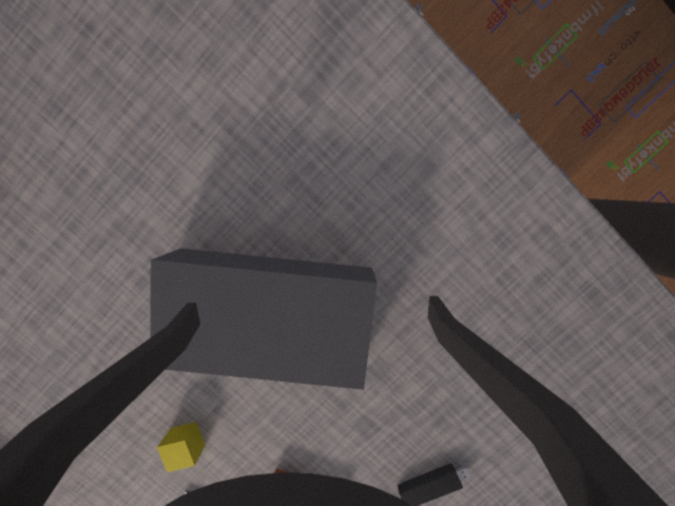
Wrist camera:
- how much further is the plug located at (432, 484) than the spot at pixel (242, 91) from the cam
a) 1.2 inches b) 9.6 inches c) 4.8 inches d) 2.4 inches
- a
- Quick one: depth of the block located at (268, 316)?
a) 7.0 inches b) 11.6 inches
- a
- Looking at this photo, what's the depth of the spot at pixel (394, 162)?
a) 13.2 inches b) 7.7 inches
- b
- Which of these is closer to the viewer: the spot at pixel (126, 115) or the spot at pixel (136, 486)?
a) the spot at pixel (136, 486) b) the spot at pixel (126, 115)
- b
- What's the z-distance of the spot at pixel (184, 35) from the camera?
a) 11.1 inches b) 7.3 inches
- b
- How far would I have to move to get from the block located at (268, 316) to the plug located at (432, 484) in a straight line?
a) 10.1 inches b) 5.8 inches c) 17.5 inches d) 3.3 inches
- b
